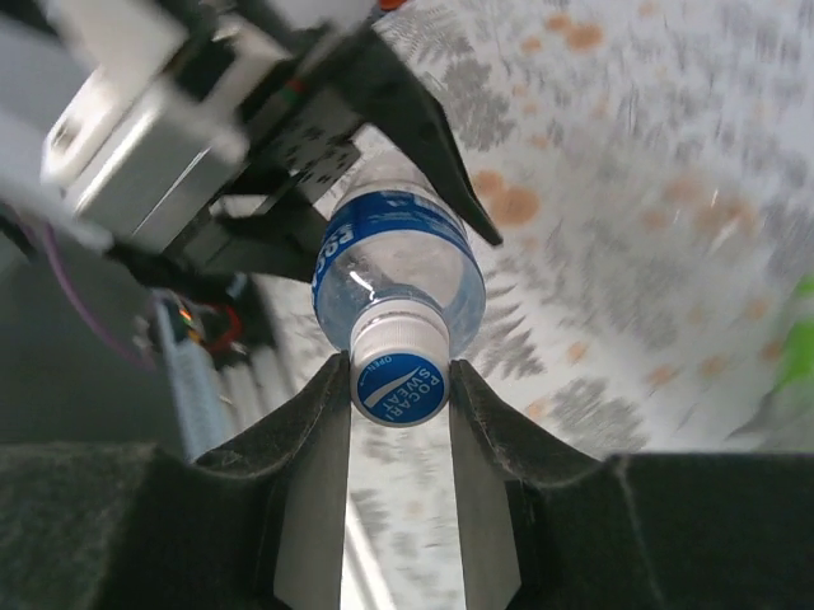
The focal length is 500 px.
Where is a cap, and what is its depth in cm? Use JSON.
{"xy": [400, 336], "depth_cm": 13.9}
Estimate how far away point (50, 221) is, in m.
0.404
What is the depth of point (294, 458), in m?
0.074
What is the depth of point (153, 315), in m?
0.566
